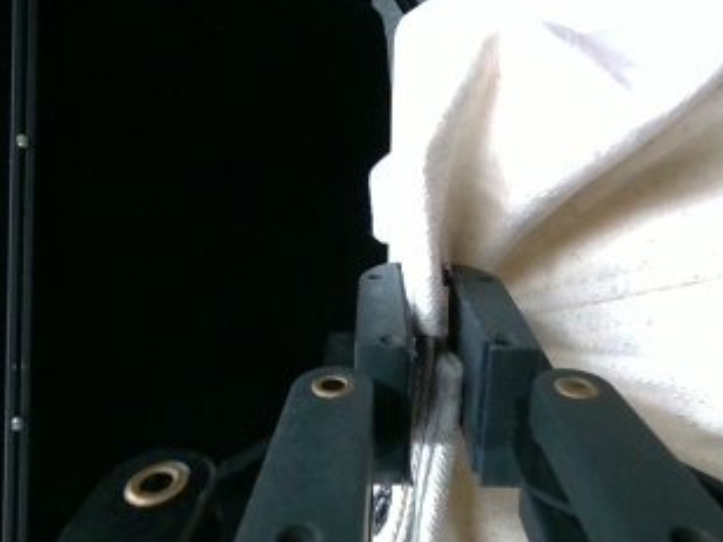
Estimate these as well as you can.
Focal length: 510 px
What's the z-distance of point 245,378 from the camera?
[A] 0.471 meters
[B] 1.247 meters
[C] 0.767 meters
[B]
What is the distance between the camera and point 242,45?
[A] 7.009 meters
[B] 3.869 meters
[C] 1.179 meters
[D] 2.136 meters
[C]
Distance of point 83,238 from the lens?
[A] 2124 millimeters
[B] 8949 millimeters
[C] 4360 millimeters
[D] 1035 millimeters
[D]
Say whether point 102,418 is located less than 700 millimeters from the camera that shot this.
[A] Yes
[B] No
[B]
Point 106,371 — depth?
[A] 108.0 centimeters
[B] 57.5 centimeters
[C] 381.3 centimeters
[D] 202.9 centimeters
[A]
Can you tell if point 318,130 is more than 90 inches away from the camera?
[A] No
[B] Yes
[A]
